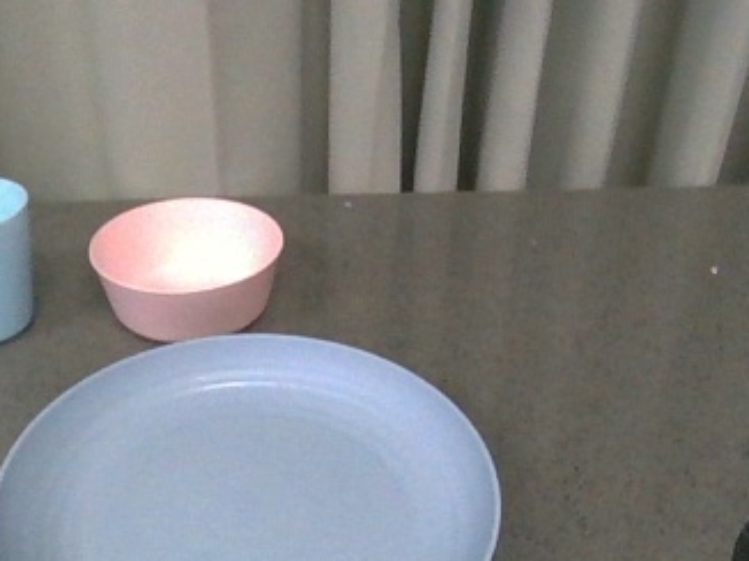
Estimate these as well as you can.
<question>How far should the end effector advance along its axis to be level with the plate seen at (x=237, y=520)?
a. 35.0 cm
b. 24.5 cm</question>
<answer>b</answer>
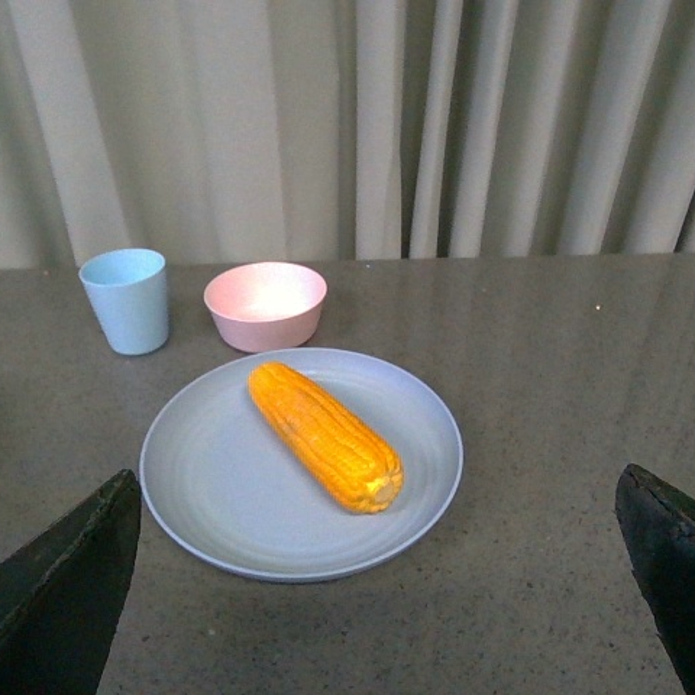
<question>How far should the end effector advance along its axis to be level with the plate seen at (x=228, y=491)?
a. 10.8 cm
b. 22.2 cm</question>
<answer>b</answer>
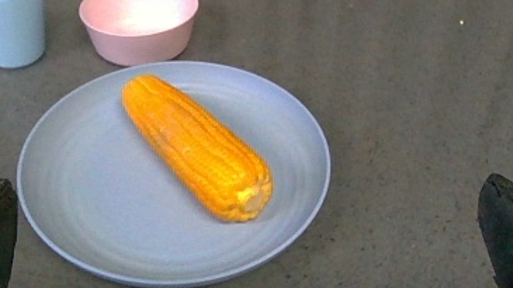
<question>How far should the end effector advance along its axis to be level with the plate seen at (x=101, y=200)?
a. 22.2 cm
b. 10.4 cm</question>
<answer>a</answer>
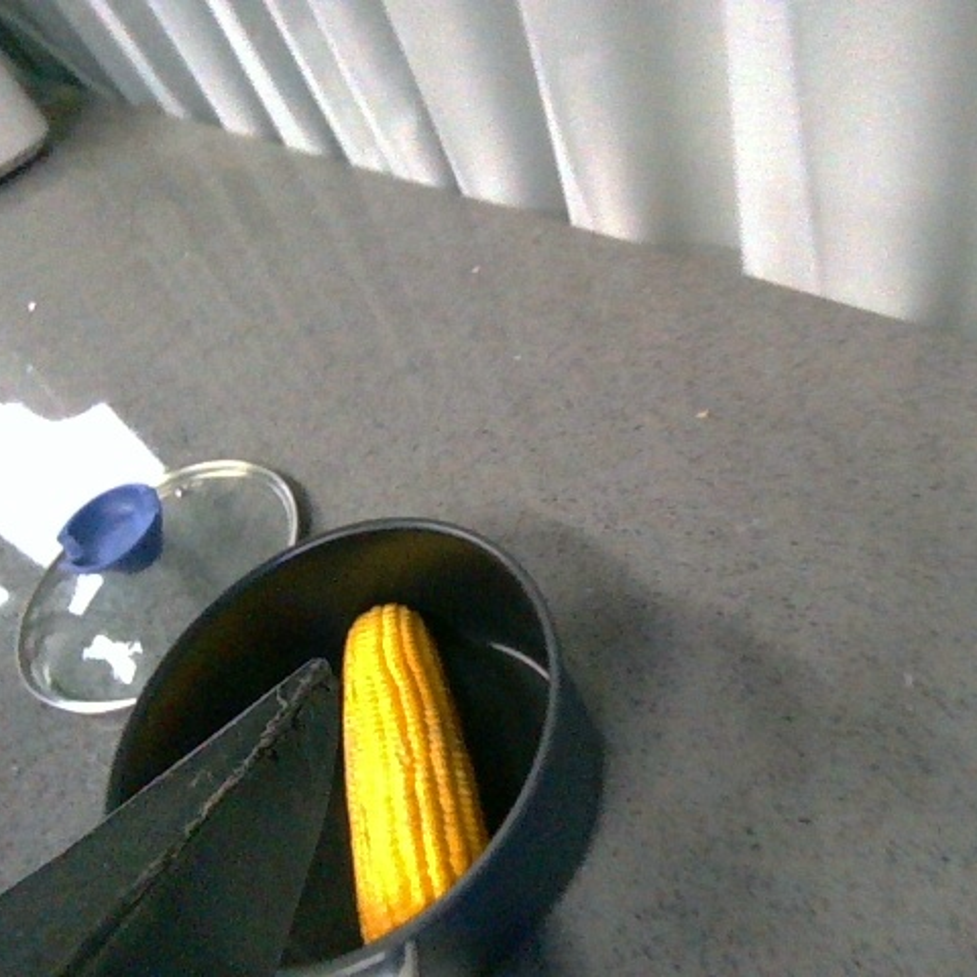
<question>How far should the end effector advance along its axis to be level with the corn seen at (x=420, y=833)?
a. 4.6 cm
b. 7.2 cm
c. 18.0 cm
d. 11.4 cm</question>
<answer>d</answer>
